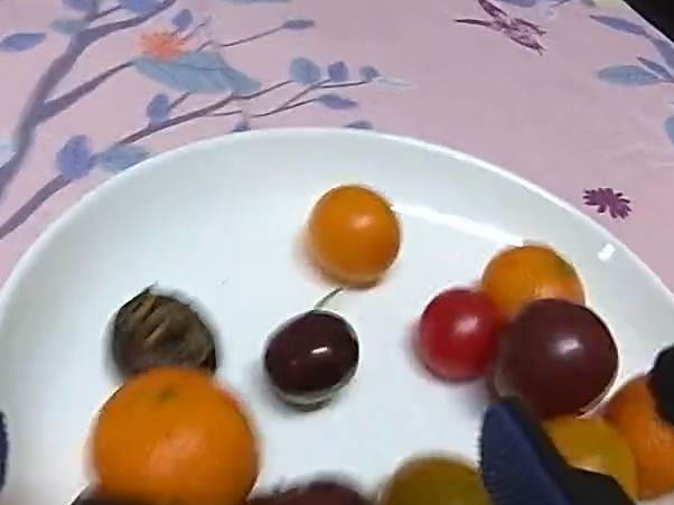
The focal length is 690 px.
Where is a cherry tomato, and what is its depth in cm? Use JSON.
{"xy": [461, 333], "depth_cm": 22.0}
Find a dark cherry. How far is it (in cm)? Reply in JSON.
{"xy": [310, 358], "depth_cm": 20.1}
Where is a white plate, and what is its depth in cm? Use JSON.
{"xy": [207, 196], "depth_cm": 26.1}
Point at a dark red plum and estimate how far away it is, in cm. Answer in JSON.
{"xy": [557, 355], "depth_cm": 19.2}
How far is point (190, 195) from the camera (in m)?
0.257
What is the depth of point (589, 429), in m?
0.180
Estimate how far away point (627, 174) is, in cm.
34.2
